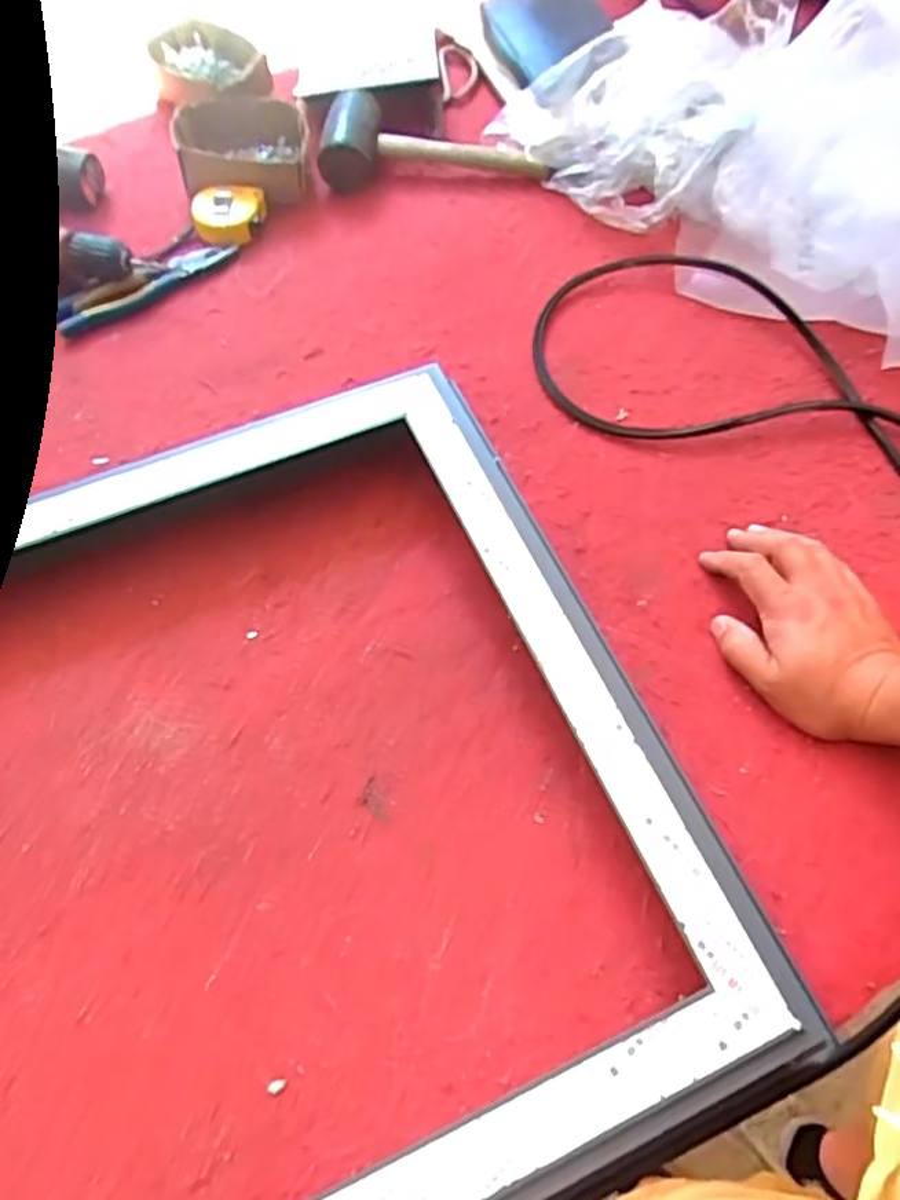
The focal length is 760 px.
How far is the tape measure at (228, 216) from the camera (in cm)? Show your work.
Endpoints: (190, 212), (267, 212)
Real size ≈ 8.0 cm
Size in pixels = 267 − 190 = 77 px
Depth = focal length × real size ÷ size in pixels = 760 × 8.0 ÷ 77 = 79.0 cm
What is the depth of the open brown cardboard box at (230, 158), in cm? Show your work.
Endpoints: (173, 147), (308, 147)
Real size ≈ 14.9 cm
Size in pixels = 308 − 173 = 135 px
Depth = focal length × real size ÷ size in pixels = 760 × 14.9 ÷ 135 = 83.9 cm
